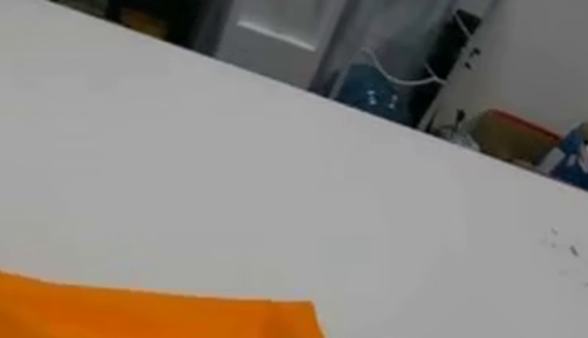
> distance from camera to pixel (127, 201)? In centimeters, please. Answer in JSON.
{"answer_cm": 39.0}
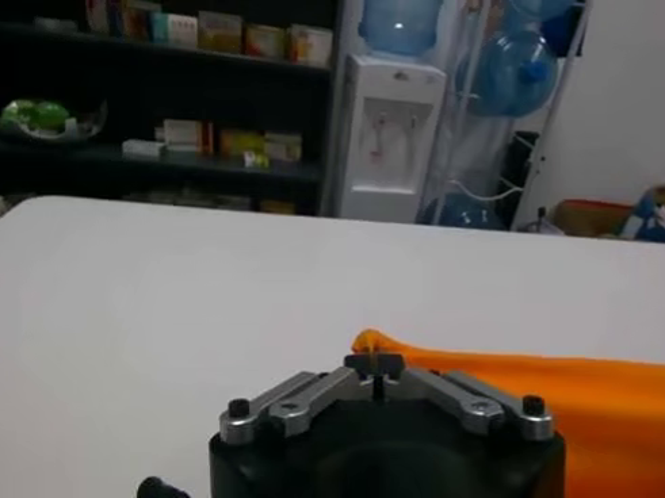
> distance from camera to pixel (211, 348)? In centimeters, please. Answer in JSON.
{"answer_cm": 35.2}
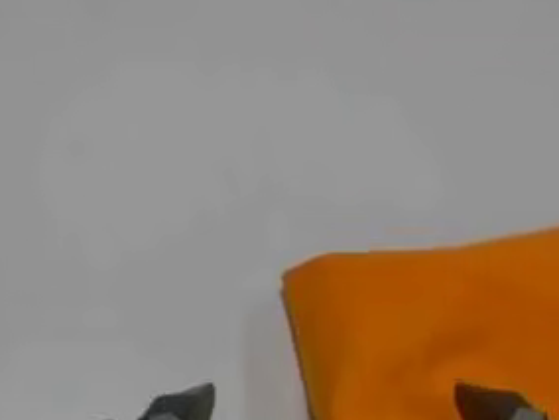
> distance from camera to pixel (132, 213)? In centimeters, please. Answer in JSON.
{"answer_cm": 31.6}
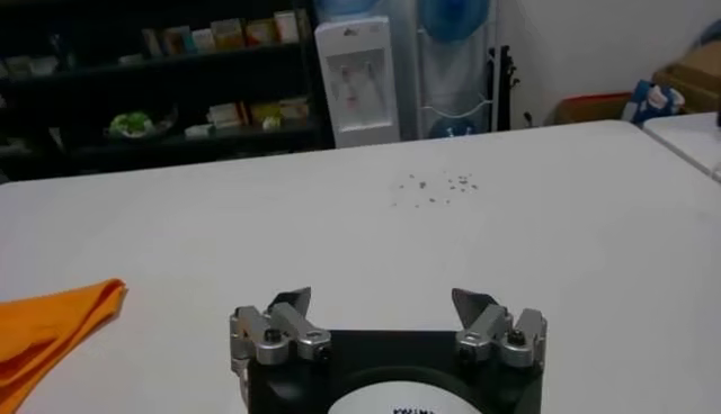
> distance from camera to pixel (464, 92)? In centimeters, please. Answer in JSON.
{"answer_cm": 190.8}
